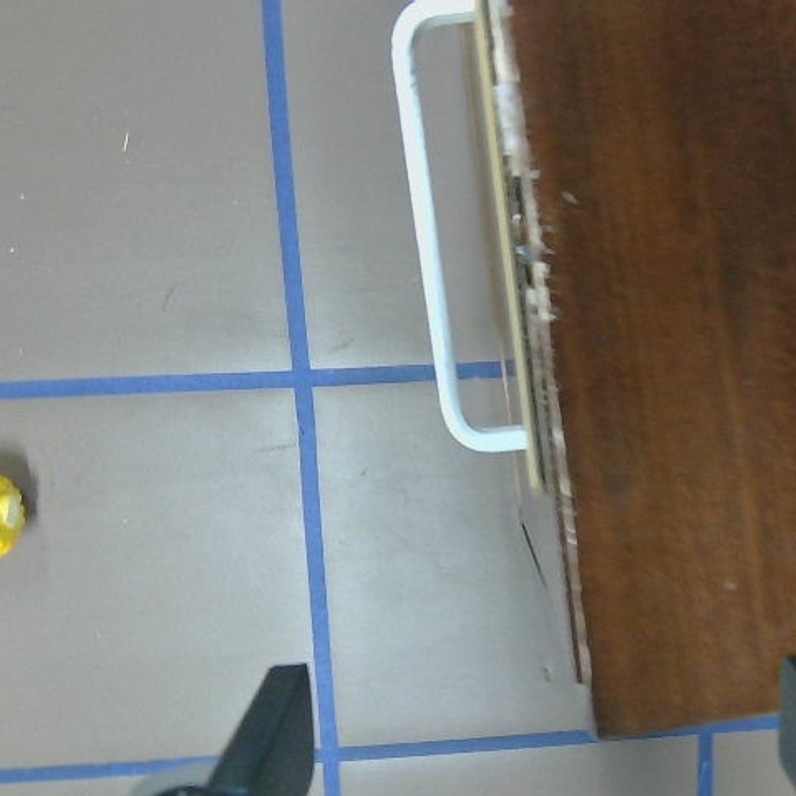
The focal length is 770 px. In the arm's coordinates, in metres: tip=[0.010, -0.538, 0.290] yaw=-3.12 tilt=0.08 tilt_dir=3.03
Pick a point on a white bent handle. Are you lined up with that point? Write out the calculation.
White bent handle: at (506, 438)
Spot straight below the gripper: (467, 436)
Offset right in the image ≈ 0.008 m
Offset up in the image ≈ 0.027 m
Image right, in the arm's axes = (cos(yaw), sin(yaw)) = (cos(-3.12), sin(-3.12)) = (-1.000, -0.022)
Image up, in the arm's axes = (-sin(yaw), cos(yaw)) = (0.022, -1.000)
Move = offset right * image right + offset up * image up = 0.008 * (-1.000, -0.022) + 0.027 * (0.022, -1.000) = (-0.007, -0.027) m
Target = tip + move = (0.010, -0.538) + (-0.007, -0.027) = (0.003, -0.565) m
Distance to move = sqrt((-0.007)^2 + (-0.027)^2) = 0.028 m
Lined up (within 0.02 m)? 0.028 >= 0.02, so no
